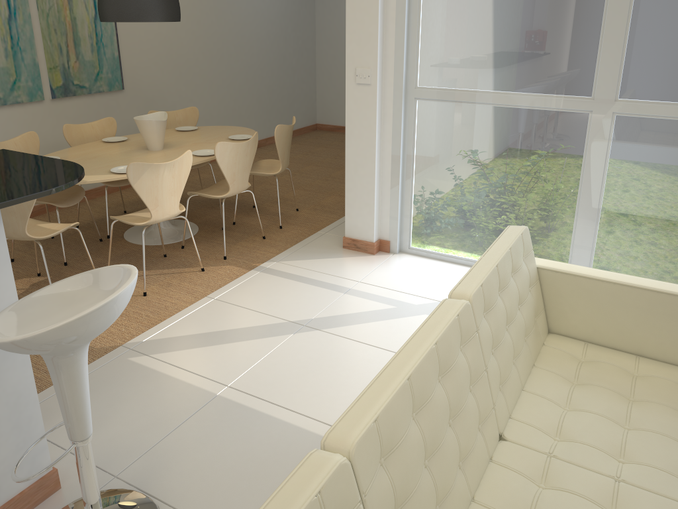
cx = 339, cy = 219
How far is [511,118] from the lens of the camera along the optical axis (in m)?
3.89

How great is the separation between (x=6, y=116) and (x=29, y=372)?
3.69m

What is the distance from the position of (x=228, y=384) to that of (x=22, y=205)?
5.54ft

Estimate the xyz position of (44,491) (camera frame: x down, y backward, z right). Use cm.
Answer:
(104, -224, -113)

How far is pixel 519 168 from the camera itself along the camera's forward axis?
395cm

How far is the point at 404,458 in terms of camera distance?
1.37m

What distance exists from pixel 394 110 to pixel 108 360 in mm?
2492

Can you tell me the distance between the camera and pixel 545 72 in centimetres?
370

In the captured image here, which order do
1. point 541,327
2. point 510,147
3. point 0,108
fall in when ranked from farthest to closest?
1. point 0,108
2. point 510,147
3. point 541,327

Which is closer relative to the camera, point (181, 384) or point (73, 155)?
point (181, 384)

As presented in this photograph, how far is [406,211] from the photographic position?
447cm

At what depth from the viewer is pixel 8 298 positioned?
2.00 meters

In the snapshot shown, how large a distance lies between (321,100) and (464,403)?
26.1 ft

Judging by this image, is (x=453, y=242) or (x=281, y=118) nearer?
(x=453, y=242)

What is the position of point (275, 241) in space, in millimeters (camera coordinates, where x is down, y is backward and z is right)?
(178, -4821, -520)

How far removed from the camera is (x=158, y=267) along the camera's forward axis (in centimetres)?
433

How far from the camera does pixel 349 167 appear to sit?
4.43 metres

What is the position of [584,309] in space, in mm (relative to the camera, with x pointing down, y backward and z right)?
(377, -2457, 1031)

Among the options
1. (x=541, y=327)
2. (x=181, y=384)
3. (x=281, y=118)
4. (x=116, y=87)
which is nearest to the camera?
(x=541, y=327)

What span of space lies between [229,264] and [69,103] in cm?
251

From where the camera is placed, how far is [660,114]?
3.44 metres

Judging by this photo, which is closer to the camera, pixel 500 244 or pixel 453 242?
pixel 500 244

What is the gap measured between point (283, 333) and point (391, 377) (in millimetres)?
2056
